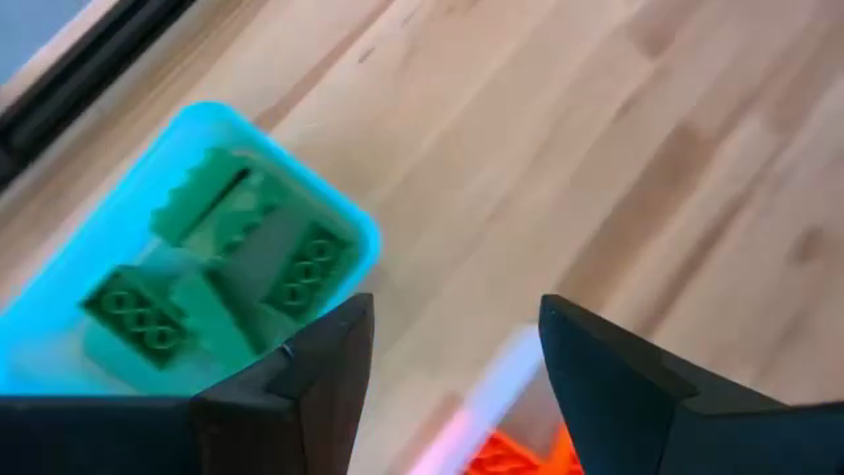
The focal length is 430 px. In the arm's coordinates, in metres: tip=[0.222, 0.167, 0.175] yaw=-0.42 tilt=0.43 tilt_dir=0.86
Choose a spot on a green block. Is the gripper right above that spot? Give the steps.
Green block: pixel (127, 304)
Spot straight below the gripper: (404, 286)
Gap right in the image ≈ -0.171 m
Gap up in the image ≈ -0.009 m
Image right, in the arm's axes = (cos(yaw), sin(yaw)) = (cos(-0.42), sin(-0.42)) = (0.913, -0.408)
Image up, in the arm's axes = (-sin(yaw), cos(yaw)) = (0.408, 0.913)
Move = gap right · image right + gap up · image up = -0.171 · (0.913, -0.408) + (-0.009) · (0.408, 0.913) = (-0.160, 0.062) m
Goal = tip + move = (0.222, 0.167) + (-0.160, 0.062) = (0.062, 0.229) m
Length of the move = √((-0.160)² + 0.062²) = 0.172 m
Lined up (within 0.02 m)? 0.172 ≥ 0.02, so no
